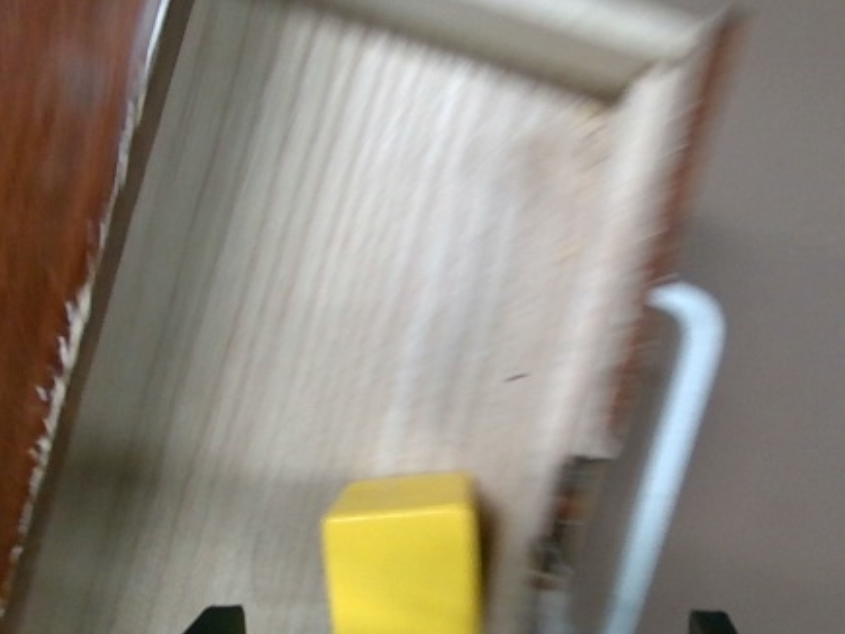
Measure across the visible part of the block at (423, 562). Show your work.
True size: about 5.4 cm
Edge pixels: (323, 571), (485, 557)
Size in the image = sqrt((485 - 323)^2 + (571 - 557)^2) = 163 px
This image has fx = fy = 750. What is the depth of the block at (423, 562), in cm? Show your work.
Depth = focal length * true size / size in the image = 750 * 5.4 / 163 = 24.8 cm
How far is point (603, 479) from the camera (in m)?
0.41
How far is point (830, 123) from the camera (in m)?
0.41
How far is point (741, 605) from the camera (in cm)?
42.2
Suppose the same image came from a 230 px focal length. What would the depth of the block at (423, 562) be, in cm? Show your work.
Depth = focal length * true size / size in the image = 230 * 5.4 / 163 = 7.6 cm
